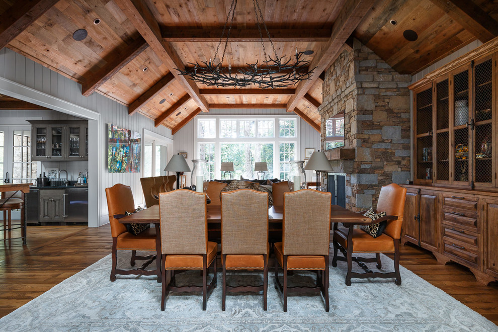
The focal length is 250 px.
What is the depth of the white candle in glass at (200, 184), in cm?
257.4
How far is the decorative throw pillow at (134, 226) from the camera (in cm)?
264.5
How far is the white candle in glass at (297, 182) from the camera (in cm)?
265.4
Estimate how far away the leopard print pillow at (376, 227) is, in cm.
251.8
